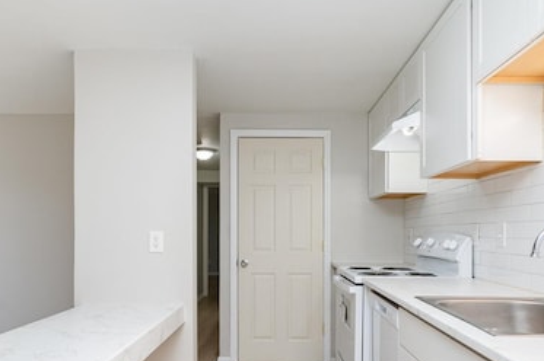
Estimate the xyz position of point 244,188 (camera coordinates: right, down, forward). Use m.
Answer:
(-0.25, 0.09, 3.72)

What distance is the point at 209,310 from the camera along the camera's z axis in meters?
6.31

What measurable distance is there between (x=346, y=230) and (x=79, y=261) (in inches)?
89.2

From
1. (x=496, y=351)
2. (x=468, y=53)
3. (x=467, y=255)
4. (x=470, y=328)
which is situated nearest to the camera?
(x=496, y=351)

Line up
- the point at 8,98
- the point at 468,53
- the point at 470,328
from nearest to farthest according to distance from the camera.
1. the point at 470,328
2. the point at 468,53
3. the point at 8,98

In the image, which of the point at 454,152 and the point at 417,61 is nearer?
the point at 454,152

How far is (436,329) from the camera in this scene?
126 centimetres

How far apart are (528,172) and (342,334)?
1499 millimetres

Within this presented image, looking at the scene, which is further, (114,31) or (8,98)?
(8,98)

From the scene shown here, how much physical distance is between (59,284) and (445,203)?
341cm

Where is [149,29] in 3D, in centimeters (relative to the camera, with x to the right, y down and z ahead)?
(-66, -80, 229)

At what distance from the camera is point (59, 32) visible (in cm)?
233

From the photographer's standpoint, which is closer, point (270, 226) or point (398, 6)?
point (398, 6)

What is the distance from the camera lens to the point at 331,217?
12.1 feet

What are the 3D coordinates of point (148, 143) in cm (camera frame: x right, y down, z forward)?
(-74, -21, 244)

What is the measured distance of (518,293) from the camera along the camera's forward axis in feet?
5.45

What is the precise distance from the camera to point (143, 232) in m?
2.39

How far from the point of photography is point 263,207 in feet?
12.2

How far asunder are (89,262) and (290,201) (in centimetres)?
189

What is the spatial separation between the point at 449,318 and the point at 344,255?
8.08 ft

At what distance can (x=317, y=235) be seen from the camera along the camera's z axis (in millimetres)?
3683

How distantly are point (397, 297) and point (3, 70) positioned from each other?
9.66 feet

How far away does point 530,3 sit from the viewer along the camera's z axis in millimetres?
1339
